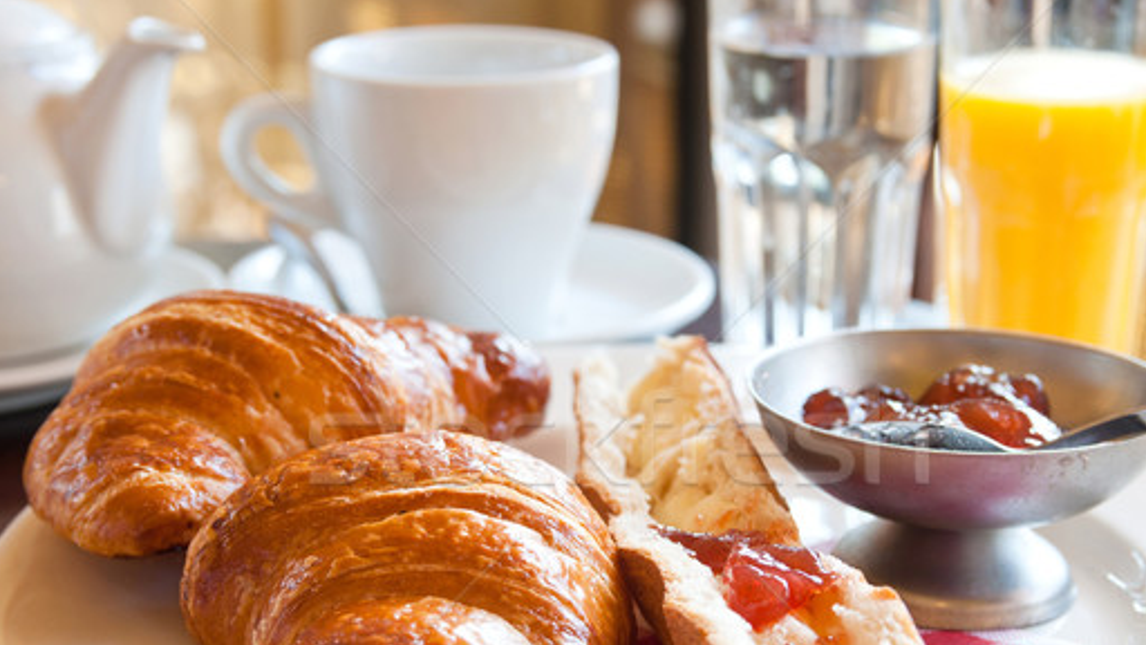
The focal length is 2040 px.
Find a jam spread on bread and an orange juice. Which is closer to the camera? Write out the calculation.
Jam spread on bread: pixel (777, 599), depth: about 40.7 cm
Orange juice: pixel (1053, 189), depth: about 59.7 cm
Comparison: 40.7 < 59.7
Answer: jam spread on bread
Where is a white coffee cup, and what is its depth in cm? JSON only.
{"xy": [451, 164], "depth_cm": 58.4}
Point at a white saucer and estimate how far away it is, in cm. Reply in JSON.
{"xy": [596, 292], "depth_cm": 66.1}
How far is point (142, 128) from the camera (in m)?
0.570
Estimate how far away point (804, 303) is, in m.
0.662
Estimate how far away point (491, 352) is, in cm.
50.8
